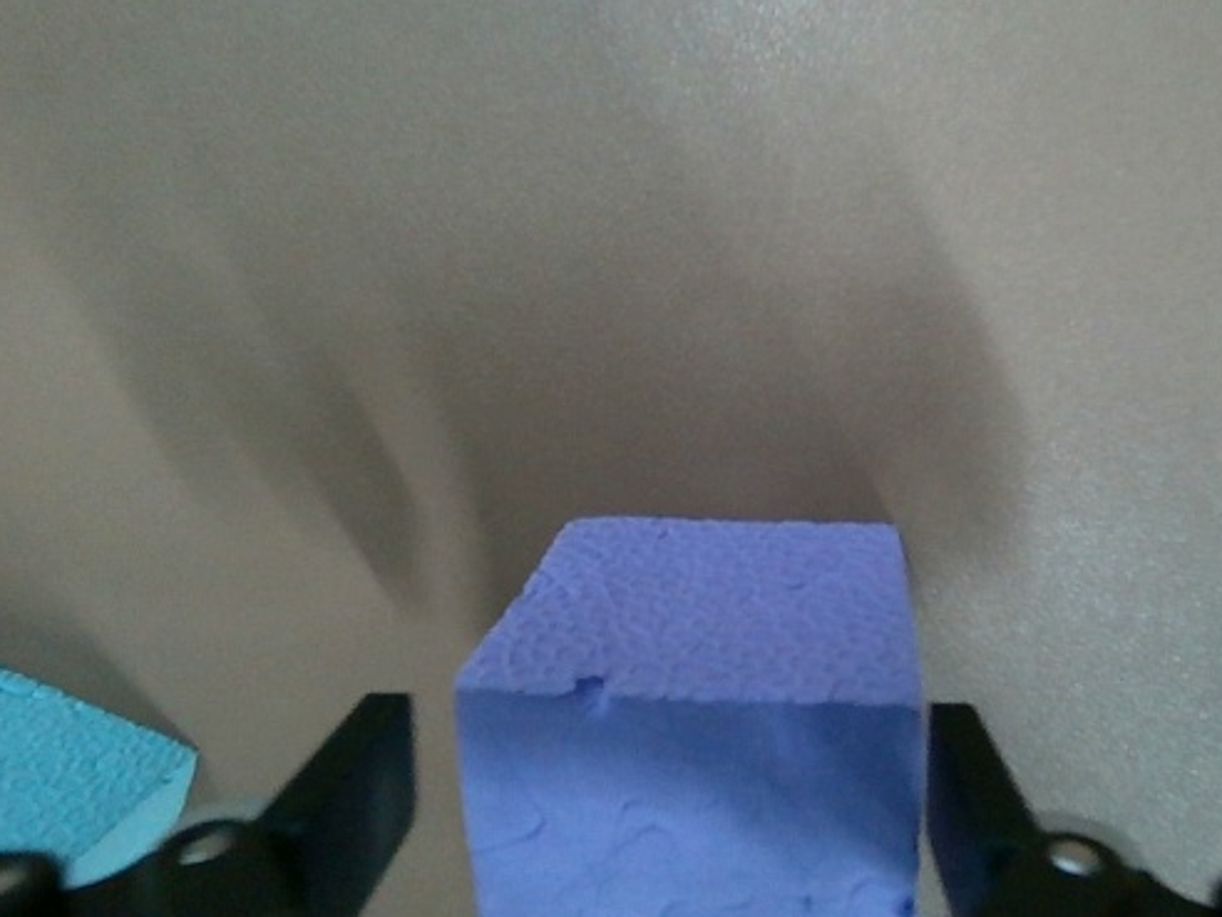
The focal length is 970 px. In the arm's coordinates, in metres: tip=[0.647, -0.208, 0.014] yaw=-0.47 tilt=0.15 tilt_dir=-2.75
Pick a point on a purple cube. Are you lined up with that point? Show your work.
Purple cube: pixel (696, 786)
Spot straight below the gripper: (670, 760)
Offset right in the picture: about 0.010 m
Offset up in the picture: about 0.022 m (measured parallel to the ground, though from here the point appears below the landing spot)
Picture right, in the arm's axes = (cos(yaw), sin(yaw)) = (cos(-0.47), sin(-0.47)) = (0.892, -0.453)
Picture up, in the arm's axes = (-sin(yaw), cos(yaw)) = (0.453, 0.892)
Move = offset right * picture right + offset up * picture up = 0.010 * (0.892, -0.453) + 0.022 * (0.453, 0.892) = (0.019, 0.015) m
Target = tip + move = (0.647, -0.208) + (0.019, 0.015) = (0.666, -0.193) m
Length of the move = sqrt(0.019^2 + 0.015^2) = 0.024 m
Lined up (within 0.02 m)? 0.024 >= 0.02, so no
